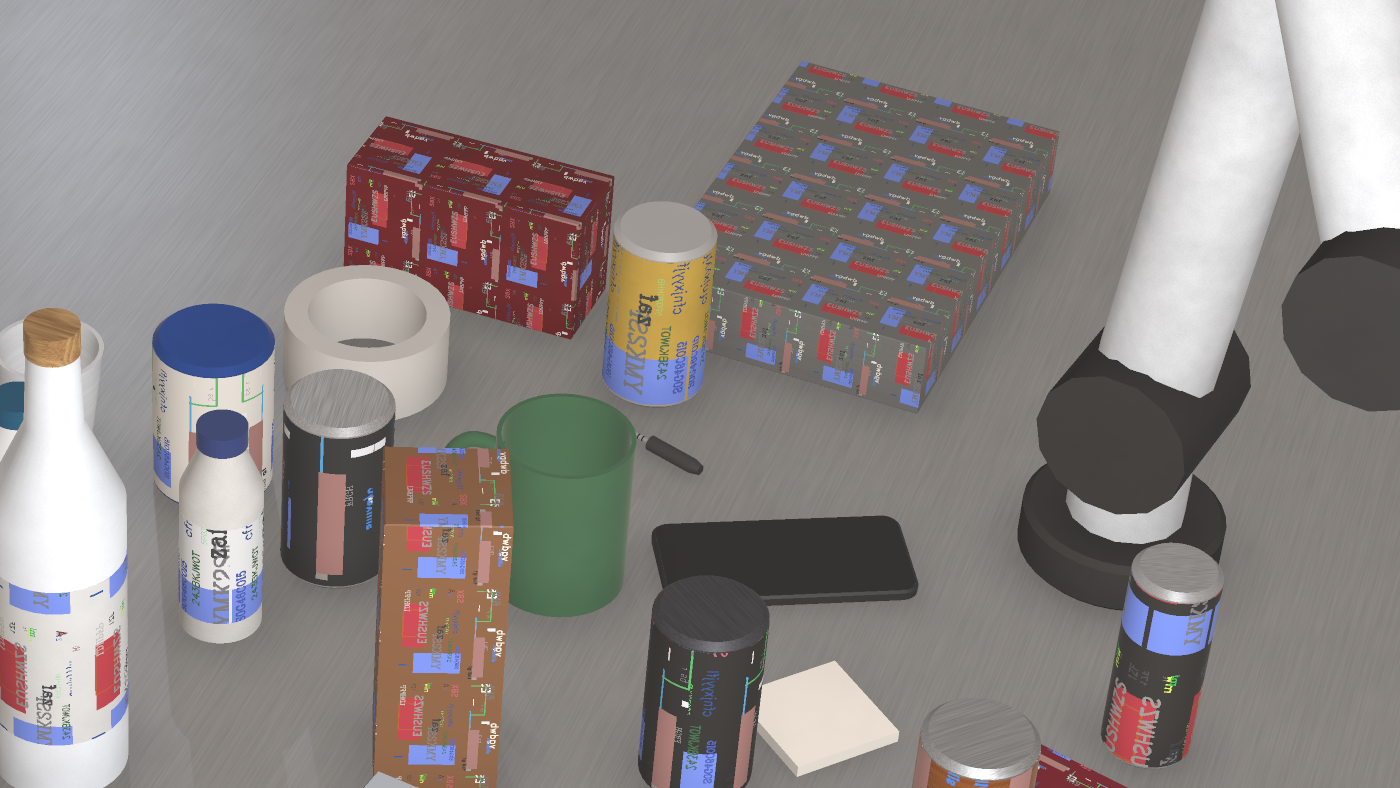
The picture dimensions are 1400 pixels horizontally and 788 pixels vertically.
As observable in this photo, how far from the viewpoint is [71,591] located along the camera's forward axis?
2129mm

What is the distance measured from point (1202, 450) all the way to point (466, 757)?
488mm

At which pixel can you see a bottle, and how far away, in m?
[221,533], 2.284 m

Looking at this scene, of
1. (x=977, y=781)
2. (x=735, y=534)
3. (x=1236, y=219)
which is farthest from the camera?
(x=735, y=534)

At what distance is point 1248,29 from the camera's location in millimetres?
2192

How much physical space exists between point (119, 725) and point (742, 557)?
41.8cm

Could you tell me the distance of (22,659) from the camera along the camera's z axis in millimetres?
2159

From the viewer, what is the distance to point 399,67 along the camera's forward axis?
9.375 ft

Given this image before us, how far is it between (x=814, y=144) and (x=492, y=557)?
666 millimetres

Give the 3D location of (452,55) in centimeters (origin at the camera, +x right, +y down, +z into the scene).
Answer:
(-18.0, -24.6, 287.6)

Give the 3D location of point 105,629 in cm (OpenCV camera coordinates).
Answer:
(-32.5, 12.9, 216.0)

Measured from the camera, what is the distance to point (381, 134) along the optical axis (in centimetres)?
261.8

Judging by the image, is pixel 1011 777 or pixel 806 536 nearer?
pixel 1011 777

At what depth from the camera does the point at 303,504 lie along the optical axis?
92.35 inches

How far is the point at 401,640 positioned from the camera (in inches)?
85.48

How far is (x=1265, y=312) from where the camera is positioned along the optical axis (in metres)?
2.697

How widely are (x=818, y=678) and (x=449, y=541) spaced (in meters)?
0.306

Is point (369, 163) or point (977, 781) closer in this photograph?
point (977, 781)
